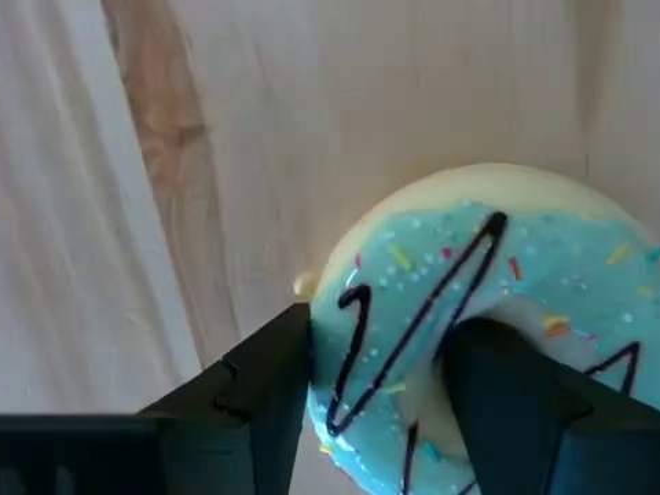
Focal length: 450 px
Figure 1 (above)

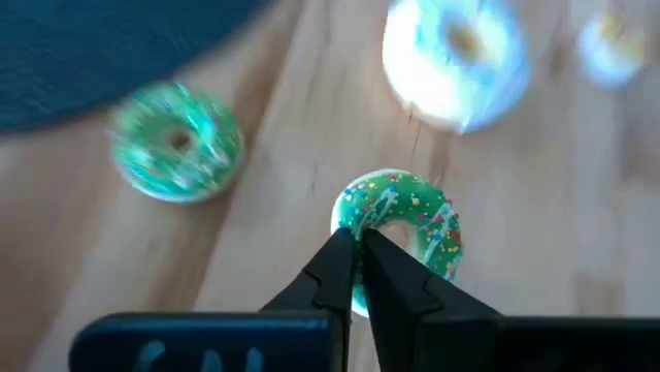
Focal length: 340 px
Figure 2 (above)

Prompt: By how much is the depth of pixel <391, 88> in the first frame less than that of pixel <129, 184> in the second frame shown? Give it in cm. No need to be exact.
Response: 4 centimetres.

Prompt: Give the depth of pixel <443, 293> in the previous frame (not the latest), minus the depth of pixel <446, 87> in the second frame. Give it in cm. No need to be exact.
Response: -7 centimetres.

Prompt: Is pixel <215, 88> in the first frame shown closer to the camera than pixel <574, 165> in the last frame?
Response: Yes.

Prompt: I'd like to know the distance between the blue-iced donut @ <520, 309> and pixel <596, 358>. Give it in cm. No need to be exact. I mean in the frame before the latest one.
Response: 2 centimetres.

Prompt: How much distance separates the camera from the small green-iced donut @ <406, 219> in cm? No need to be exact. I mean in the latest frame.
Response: 11 centimetres.

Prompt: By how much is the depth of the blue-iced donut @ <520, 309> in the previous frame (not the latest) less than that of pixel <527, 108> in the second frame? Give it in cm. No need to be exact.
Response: 13 centimetres.

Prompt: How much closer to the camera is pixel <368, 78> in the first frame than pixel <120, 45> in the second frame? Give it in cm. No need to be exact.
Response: 5 centimetres.

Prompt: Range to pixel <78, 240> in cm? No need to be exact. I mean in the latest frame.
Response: 13 centimetres.

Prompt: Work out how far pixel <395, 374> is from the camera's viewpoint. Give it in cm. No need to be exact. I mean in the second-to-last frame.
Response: 9 centimetres.

